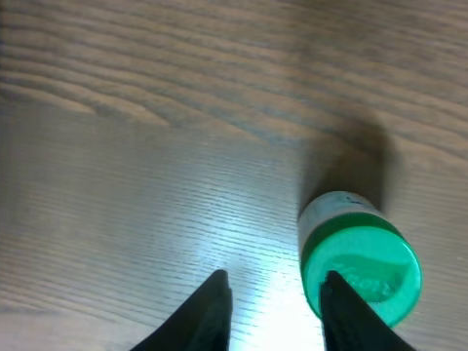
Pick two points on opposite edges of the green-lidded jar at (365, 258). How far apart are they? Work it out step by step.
Physical span: about 6.3 cm
Edge pixels: (300, 258), (416, 258)
Span in the image = 416 - 300 = 116 px
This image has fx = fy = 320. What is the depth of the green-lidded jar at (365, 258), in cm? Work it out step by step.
Depth = focal length * physical span / span in the image = 320 * 6.3 / 116 = 17.4 cm
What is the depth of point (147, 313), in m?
0.28
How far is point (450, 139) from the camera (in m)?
0.24
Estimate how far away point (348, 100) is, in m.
0.24
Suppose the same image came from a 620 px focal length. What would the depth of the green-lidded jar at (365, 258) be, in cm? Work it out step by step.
Depth = focal length * physical span / span in the image = 620 * 6.3 / 116 = 33.7 cm
